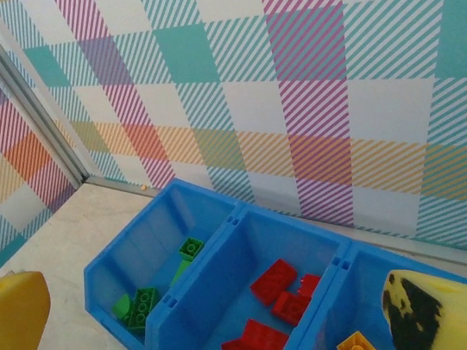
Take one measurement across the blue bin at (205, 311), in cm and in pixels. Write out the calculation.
Physical size: about 15.0 cm
Edge pixels: (190, 272), (304, 331)
Apparent size = sqrt((304 - 190)^2 + (331 - 272)^2) = 128 px
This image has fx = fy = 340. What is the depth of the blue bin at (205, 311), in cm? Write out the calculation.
Distance from the camera = focal length * physical size / apparent size = 340 * 15.0 / 128 = 39.8 cm
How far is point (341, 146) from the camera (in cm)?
46.7
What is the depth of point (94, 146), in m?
0.80
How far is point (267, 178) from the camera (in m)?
0.58
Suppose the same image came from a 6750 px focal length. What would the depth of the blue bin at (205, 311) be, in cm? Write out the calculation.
Distance from the camera = focal length * physical size / apparent size = 6750 * 15.0 / 128 = 791.0 cm
